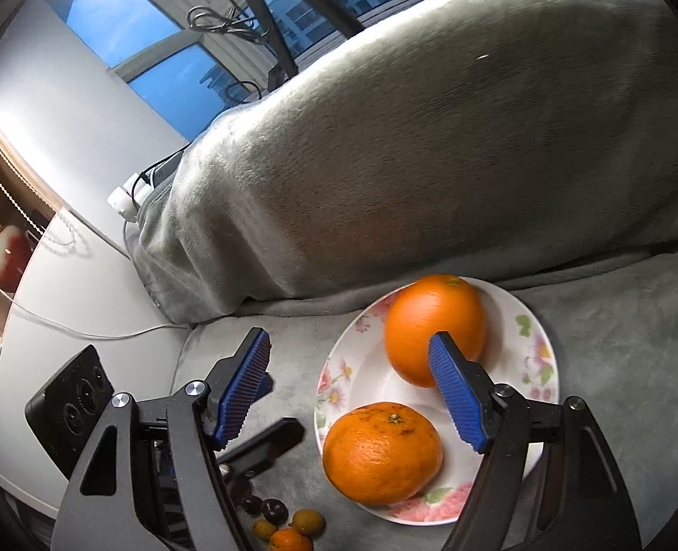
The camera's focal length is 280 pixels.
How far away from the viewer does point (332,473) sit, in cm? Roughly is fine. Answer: 13 cm
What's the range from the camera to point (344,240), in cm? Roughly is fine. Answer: 19 cm
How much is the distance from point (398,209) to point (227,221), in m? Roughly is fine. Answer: 0.15 m
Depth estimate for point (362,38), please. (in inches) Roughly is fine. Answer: 4 in
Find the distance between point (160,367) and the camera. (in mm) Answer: 455 mm
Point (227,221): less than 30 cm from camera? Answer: yes
